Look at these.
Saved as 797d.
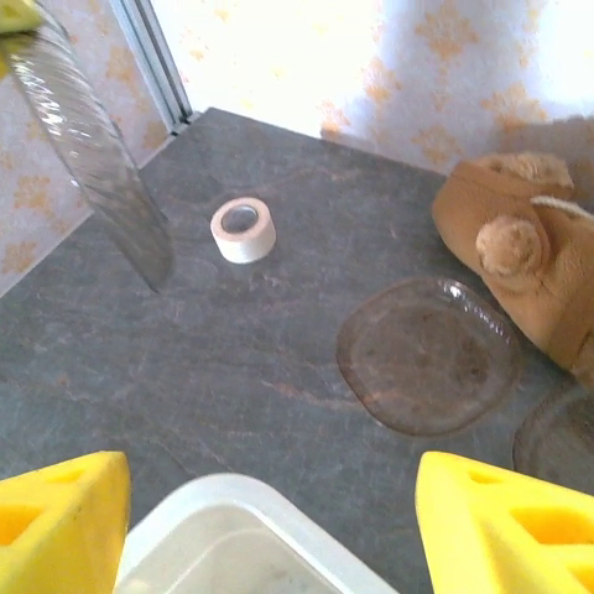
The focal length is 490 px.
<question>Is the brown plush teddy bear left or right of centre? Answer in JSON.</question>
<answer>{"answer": "right"}</answer>
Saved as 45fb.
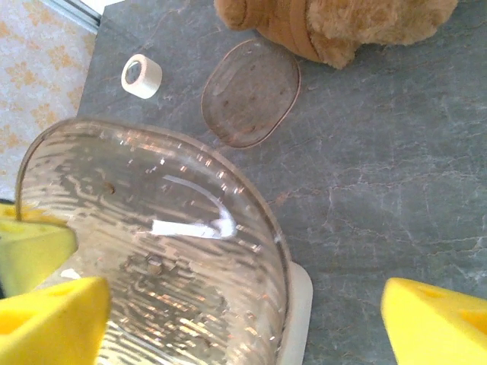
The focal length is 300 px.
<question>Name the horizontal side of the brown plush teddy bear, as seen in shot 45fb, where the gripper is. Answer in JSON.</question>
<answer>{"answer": "left"}</answer>
